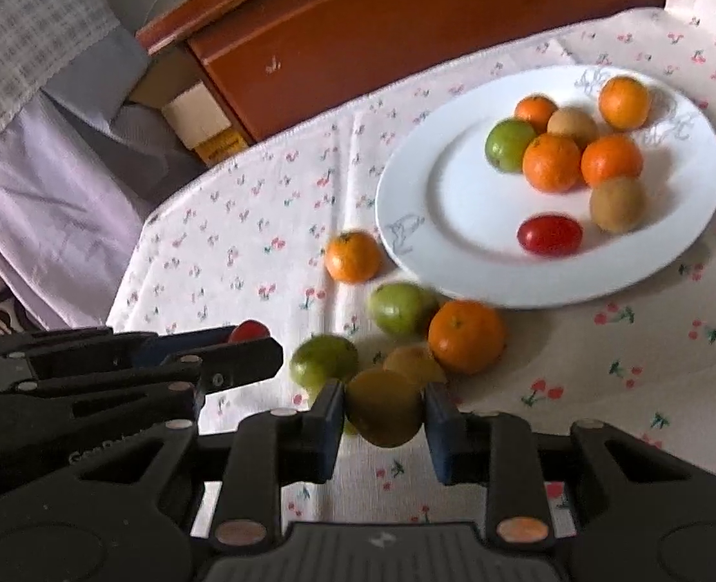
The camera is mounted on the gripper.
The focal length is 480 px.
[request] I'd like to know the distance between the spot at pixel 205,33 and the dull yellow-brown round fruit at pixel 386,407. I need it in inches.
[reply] ~14.9 in
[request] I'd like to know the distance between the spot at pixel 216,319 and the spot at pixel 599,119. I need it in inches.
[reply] ~11.1 in
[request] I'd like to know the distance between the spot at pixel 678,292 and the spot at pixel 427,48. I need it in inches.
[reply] ~11.9 in
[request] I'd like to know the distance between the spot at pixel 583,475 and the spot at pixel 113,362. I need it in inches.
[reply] ~7.5 in
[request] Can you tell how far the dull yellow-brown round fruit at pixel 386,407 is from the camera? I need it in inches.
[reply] ~5.4 in
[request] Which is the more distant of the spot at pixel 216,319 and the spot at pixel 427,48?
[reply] the spot at pixel 427,48
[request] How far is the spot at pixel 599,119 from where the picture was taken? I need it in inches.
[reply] ~10.1 in
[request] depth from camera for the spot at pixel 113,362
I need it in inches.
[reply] ~7.6 in
